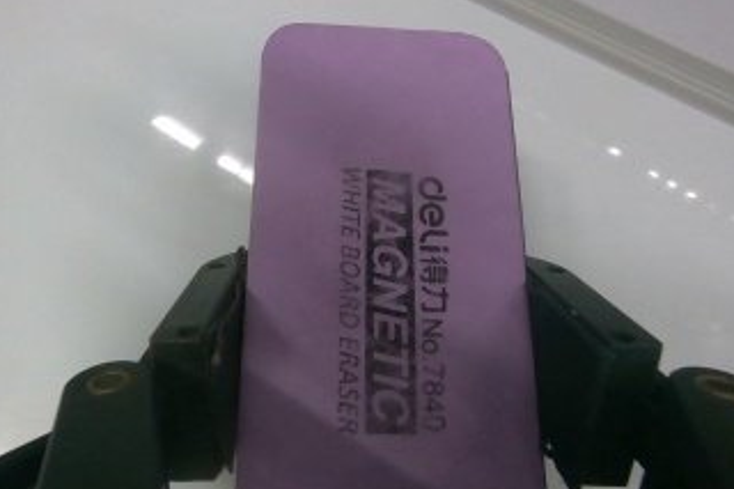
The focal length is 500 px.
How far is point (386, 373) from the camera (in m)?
0.075
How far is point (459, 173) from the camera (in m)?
0.084
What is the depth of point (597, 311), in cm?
7.1
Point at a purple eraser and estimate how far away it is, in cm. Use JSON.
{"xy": [388, 432], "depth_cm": 7.3}
